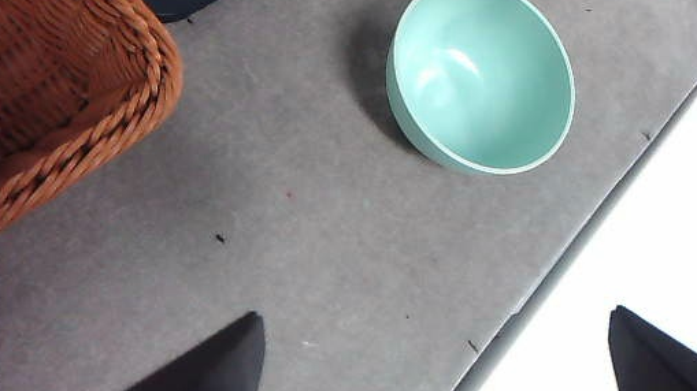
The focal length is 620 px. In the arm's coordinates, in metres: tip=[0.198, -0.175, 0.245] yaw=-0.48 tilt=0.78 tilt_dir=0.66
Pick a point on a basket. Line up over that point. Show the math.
Basket: at (58, 55)
Spot straight below the gripper: (274, 369)
Gap right in the picture ≈ -0.118 m
Gap up in the picture ≈ 0.144 m
Picture right, in the arm's axes = (cos(yaw), sin(yaw)) = (cos(-0.48), sin(-0.48)) = (0.887, -0.462)
Picture up, in the arm's axes = (-sin(yaw), cos(yaw)) = (0.462, 0.887)
Move = gap right · picture right + gap up · picture up = -0.118 · (0.887, -0.462) + 0.144 · (0.462, 0.887) = (-0.038, 0.182) m
New position = tip + move = (0.198, -0.175) + (-0.038, 0.182) = (0.160, 0.007) m
Distance to move = √((-0.038)² + 0.182²) = 0.186 m
Lined up already (within 0.02 m)? 0.186 ≥ 0.02, so no
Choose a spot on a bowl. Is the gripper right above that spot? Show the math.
Bowl: at (481, 74)
Spot straight below the gripper: (274, 369)
Gap right in the picture ≈ 0.118 m
Gap up in the picture ≈ 0.190 m
Picture right, in the arm's axes = (cos(yaw), sin(yaw)) = (cos(-0.48), sin(-0.48)) = (0.887, -0.462)
Picture up, in the arm's axes = (-sin(yaw), cos(yaw)) = (0.462, 0.887)
Move = gap right · picture right + gap up · picture up = 0.118 · (0.887, -0.462) + 0.190 · (0.462, 0.887) = (0.192, 0.114) m
New position = tip + move = (0.198, -0.175) + (0.192, 0.114) = (0.390, -0.061) m
Distance to move = √(0.192² + 0.114²) = 0.223 m
Lined up (within 0.02 m)? 0.223 ≥ 0.02, so no
